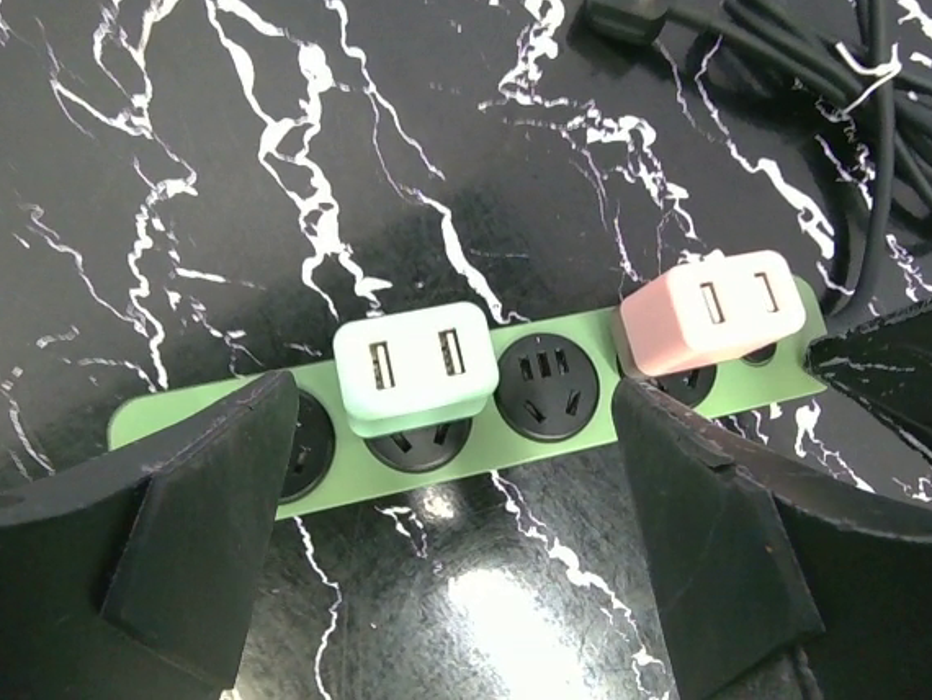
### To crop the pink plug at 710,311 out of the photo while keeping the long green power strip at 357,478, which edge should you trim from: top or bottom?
Top

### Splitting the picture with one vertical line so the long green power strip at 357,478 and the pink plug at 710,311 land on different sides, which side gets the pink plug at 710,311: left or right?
Right

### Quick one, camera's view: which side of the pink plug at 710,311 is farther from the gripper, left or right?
Right

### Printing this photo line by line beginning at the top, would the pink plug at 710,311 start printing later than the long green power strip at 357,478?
No

